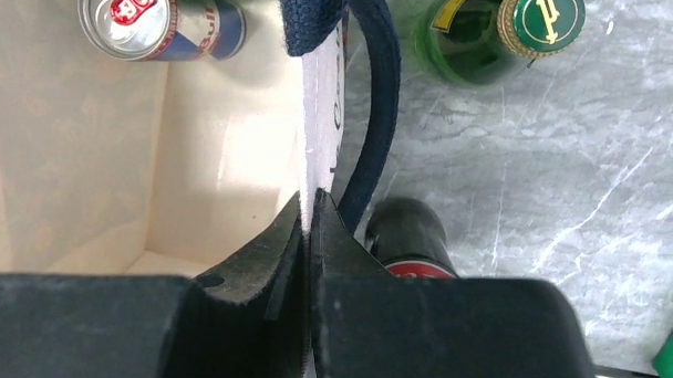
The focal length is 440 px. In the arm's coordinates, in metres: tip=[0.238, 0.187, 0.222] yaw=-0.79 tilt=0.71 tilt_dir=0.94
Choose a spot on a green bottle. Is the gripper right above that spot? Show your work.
Green bottle: at (508, 23)
Spot straight below the gripper: (360, 125)
Error right in the image ≈ 0.068 m
Error up in the image ≈ 0.061 m
Image right, in the arm's axes = (cos(yaw), sin(yaw)) = (cos(-0.79), sin(-0.79)) = (0.704, -0.710)
Image up, in the arm's axes = (-sin(yaw), cos(yaw)) = (0.710, 0.704)
Move = error right × image right + error up × image up = 0.068 × (0.704, -0.710) + 0.061 × (0.710, 0.704) = (0.091, -0.005) m
Goal = tip + move = (0.238, 0.187) + (0.091, -0.005) = (0.329, 0.182) m
Distance to move = √(0.091² + (-0.005)²) = 0.091 m
Lined up (within 0.02 m)? 0.091 ≥ 0.02, so no
